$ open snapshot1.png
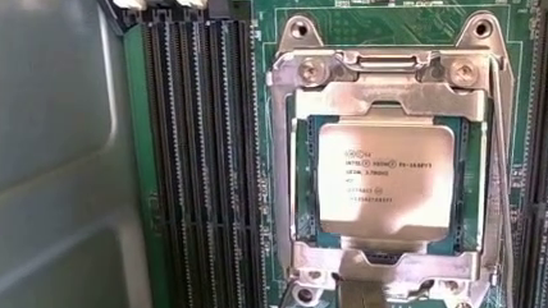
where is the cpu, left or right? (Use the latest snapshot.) right
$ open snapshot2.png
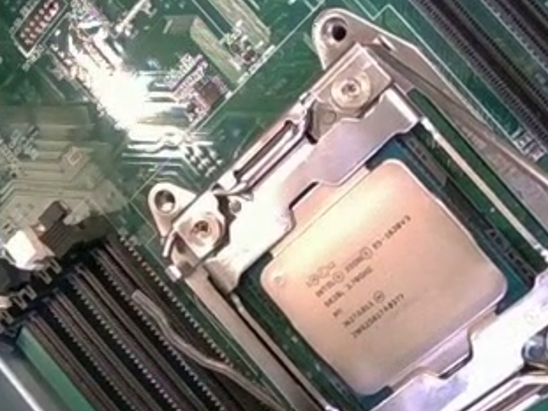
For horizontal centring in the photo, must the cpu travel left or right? left
